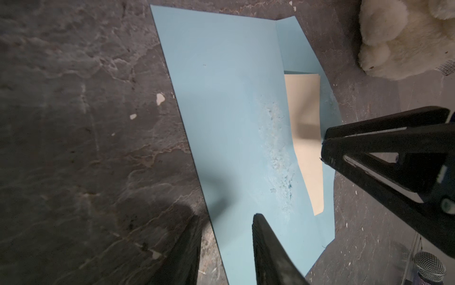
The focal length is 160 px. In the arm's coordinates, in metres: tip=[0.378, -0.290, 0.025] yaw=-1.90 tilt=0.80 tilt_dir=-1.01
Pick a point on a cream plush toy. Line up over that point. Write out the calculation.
Cream plush toy: at (406, 29)
Spot straight below the gripper: (215, 220)
Gap right in the image ≈ 0.270 m
Gap up in the image ≈ 0.204 m
Image right, in the arm's axes = (cos(yaw), sin(yaw)) = (cos(-1.90), sin(-1.90)) = (-0.323, -0.946)
Image up, in the arm's axes = (-sin(yaw), cos(yaw)) = (0.946, -0.323)
Move = gap right × image right + gap up × image up = 0.270 × (-0.323, -0.946) + 0.204 × (0.946, -0.323) = (0.106, -0.321) m
Goal = tip + move = (0.378, -0.290) + (0.106, -0.321) = (0.484, -0.611) m
Distance to move = √(0.106² + (-0.321)²) = 0.338 m
Already lined up (within 0.02 m)? 0.338 ≥ 0.02, so no
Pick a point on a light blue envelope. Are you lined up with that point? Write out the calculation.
Light blue envelope: at (229, 55)
Spot straight below the gripper: (215, 220)
Gap right in the image ≈ 0.008 m
Gap up in the image ≈ 0.107 m
Image right, in the arm's axes = (cos(yaw), sin(yaw)) = (cos(-1.90), sin(-1.90)) = (-0.323, -0.946)
Image up, in the arm's axes = (-sin(yaw), cos(yaw)) = (0.946, -0.323)
Move = gap right × image right + gap up × image up = 0.008 × (-0.323, -0.946) + 0.107 × (0.946, -0.323) = (0.099, -0.042) m
Goal = tip + move = (0.378, -0.290) + (0.099, -0.042) = (0.477, -0.332) m
Distance to move = √(0.099² + (-0.042)²) = 0.108 m
Lined up (within 0.02 m)? 0.108 ≥ 0.02, so no
